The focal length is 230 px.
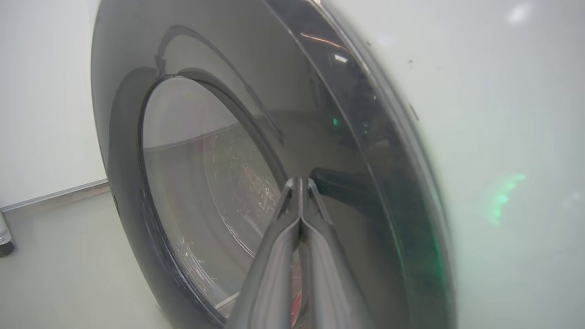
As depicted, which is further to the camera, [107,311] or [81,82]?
[81,82]

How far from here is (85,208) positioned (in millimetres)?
968

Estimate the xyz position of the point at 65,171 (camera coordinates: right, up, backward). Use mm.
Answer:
(-1006, 50, -950)

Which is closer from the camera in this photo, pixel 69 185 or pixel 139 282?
pixel 139 282

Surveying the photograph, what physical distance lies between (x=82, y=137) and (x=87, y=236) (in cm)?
45.5

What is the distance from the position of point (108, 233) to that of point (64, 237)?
0.15 meters

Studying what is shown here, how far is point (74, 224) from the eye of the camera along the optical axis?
0.86 m

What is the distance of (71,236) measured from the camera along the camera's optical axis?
801 millimetres

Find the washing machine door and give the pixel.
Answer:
(347, 114)

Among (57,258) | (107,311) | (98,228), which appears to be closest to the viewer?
(107,311)

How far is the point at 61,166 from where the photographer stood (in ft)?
3.06

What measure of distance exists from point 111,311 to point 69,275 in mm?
228

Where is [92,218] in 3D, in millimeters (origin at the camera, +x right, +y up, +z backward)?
(-838, -150, -909)

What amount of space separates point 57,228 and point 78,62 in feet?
2.13

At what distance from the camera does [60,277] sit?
0.64 metres

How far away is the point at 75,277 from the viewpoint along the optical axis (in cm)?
64.8

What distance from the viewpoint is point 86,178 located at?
102.8 cm

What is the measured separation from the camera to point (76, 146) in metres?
0.95
